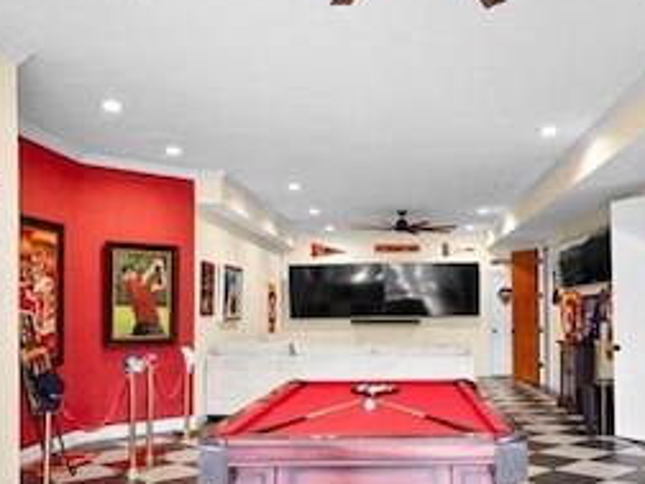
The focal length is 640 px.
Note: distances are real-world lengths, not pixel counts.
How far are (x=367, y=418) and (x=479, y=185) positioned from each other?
5.03m

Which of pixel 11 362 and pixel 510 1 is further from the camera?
pixel 11 362

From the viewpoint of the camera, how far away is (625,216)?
5.57 meters

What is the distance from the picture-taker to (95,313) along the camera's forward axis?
240 inches

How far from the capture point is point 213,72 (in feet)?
13.6

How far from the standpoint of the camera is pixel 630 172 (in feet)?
17.0

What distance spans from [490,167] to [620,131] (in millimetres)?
2049

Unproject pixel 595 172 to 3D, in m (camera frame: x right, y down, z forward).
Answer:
(2.29, -0.56, 5.20)

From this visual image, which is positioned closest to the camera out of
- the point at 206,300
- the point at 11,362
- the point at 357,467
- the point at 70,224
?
the point at 357,467

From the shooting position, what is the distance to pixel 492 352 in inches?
442

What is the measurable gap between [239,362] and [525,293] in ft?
19.0

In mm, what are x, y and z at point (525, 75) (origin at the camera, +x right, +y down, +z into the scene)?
(1295, -1021, 4011)

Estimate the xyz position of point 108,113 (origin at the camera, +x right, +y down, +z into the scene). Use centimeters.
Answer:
(-151, -90, 502)

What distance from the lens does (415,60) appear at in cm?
385

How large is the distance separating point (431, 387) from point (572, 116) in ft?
7.88

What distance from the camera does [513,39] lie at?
11.5ft

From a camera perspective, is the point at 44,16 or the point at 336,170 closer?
the point at 44,16

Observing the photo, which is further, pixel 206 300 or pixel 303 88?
pixel 206 300

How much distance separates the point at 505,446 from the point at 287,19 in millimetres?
2322

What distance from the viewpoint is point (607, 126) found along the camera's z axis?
4769 mm

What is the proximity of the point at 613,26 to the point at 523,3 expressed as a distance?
571 millimetres

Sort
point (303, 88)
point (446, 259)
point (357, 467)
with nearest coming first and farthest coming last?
point (357, 467), point (303, 88), point (446, 259)

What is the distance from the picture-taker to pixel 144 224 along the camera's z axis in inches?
259
